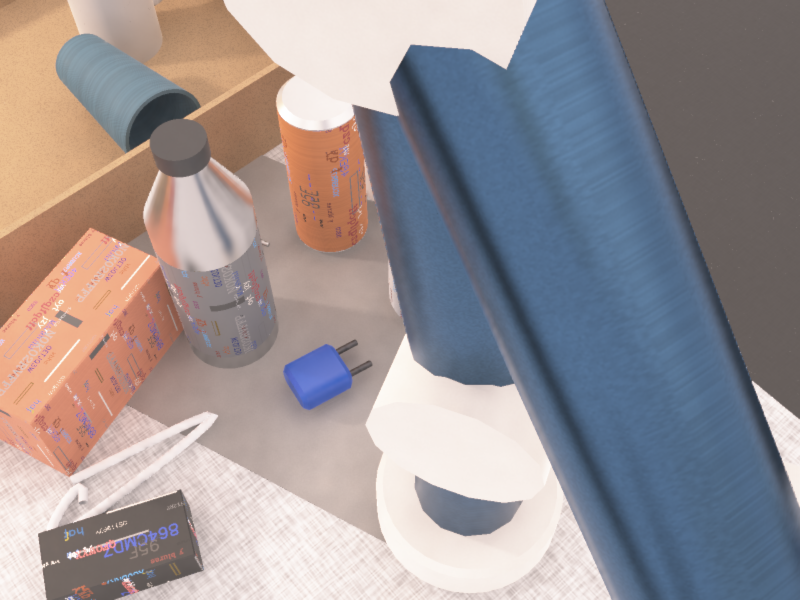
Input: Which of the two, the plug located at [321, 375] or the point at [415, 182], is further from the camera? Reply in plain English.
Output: Between the point at [415, 182] and the plug located at [321, 375], the one that lies farther from the camera is the plug located at [321, 375].
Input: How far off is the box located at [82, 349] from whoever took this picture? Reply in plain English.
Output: The z-distance from the camera to the box located at [82, 349] is 22.0 in.
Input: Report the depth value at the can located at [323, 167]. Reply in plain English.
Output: The can located at [323, 167] sits 24.0 in from the camera.
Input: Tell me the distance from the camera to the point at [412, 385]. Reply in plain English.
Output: The distance from the camera to the point at [412, 385] comes out to 15.8 in.
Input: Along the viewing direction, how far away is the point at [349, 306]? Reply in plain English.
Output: In this image, the depth of the point at [349, 306] is roughly 26.2 in.
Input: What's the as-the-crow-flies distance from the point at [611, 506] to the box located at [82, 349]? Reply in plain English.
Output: The Euclidean distance from the point at [611, 506] to the box located at [82, 349] measures 15.1 in.
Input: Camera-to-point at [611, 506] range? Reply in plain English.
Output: The picture puts the point at [611, 506] at a depth of 10.5 in.
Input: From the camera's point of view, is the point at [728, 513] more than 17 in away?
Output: no
